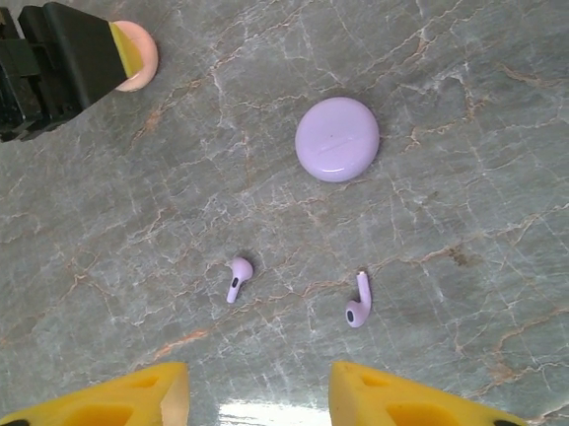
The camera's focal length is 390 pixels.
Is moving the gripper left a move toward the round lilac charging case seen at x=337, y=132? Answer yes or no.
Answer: no
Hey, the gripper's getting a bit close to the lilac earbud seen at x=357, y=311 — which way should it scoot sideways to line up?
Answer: right
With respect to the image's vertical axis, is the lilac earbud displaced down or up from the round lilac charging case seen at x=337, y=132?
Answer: down
